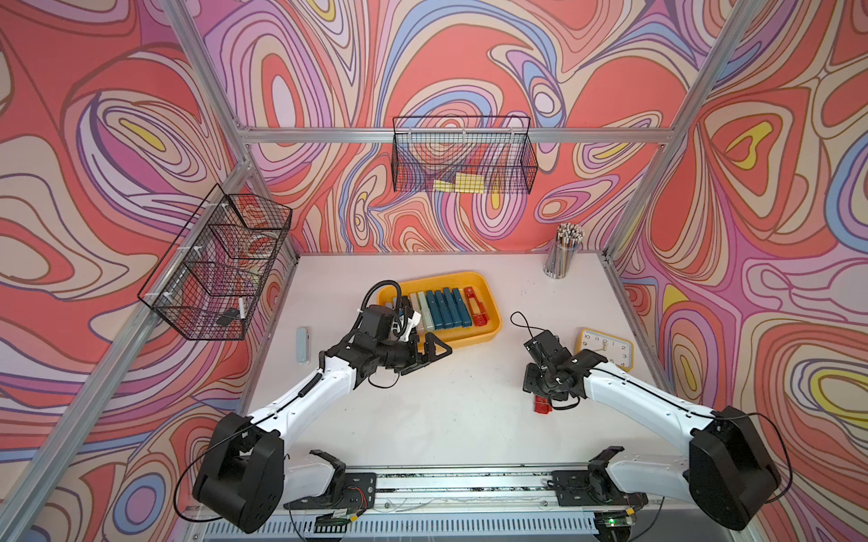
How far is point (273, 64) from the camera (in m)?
0.799
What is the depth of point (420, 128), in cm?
92.0
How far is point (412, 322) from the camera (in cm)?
78.0
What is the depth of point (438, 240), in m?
1.236
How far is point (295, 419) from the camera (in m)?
0.462
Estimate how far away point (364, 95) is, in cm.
85.9
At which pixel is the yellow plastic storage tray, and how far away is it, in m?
(485, 284), 1.055 m
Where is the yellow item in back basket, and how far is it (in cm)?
(471, 183), 94.0 cm
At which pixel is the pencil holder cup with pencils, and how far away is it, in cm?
(569, 236), 102.6 cm
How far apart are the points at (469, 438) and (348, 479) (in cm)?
29.9
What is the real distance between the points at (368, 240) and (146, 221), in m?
0.662
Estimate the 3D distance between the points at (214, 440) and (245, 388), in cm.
60.6
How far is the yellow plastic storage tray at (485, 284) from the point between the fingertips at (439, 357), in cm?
34.3
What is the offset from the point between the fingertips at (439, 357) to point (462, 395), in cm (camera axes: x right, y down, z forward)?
6.3, 12.4, 9.0
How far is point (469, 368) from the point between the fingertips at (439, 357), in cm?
17.4
